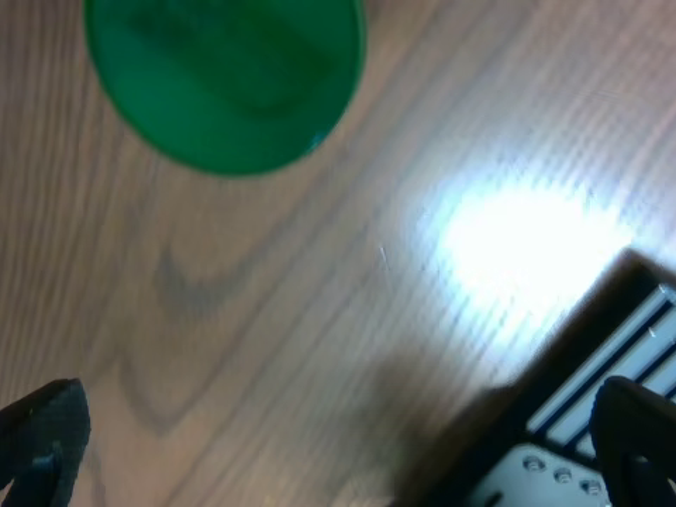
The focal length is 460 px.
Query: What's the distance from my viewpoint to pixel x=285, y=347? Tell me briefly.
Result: Depth: 24.7 cm.
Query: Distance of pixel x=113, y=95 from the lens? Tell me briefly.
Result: It's roughly 11.0 cm from the lens.
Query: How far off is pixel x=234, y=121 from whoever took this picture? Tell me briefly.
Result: About 11.3 cm.
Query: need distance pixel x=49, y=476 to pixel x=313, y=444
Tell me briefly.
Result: I'd say 21.5 cm.
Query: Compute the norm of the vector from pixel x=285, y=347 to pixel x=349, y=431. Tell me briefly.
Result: That's roughly 7.2 cm.
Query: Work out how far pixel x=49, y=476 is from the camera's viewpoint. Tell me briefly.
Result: It's about 8.3 cm away.
